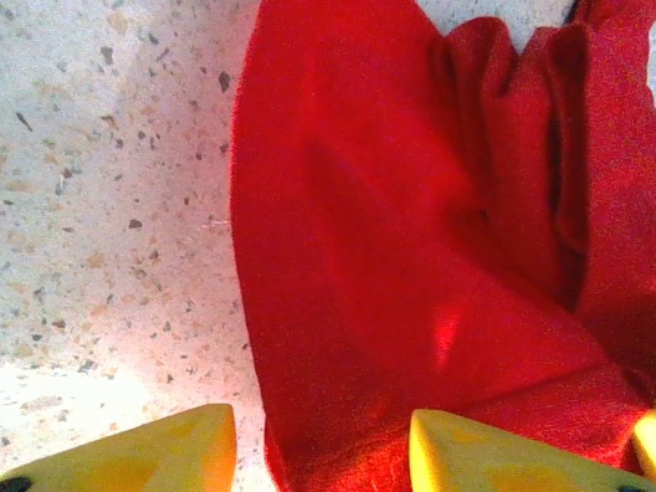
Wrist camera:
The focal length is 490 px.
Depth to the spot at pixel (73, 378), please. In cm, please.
10.7 cm.

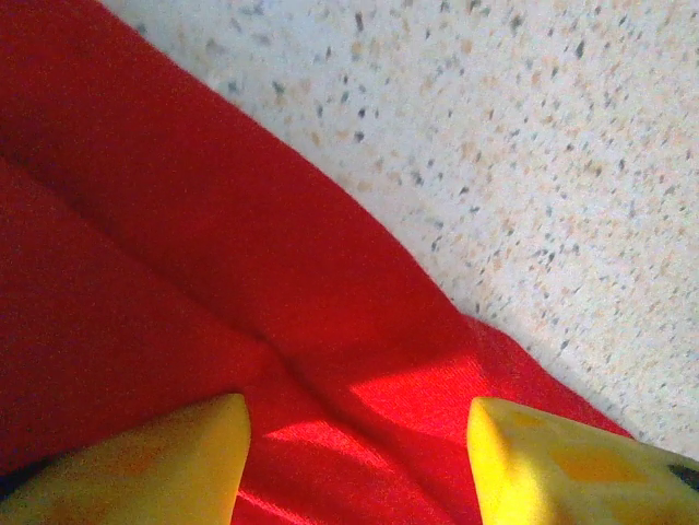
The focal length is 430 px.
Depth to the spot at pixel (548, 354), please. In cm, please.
14.9 cm.

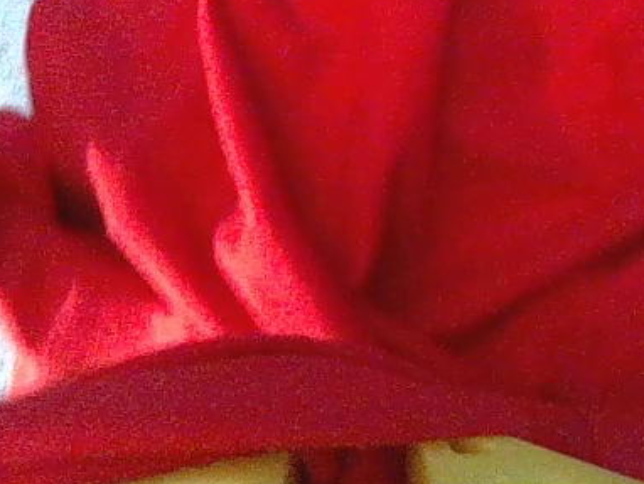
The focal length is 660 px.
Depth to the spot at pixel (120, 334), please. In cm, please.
19.3 cm.

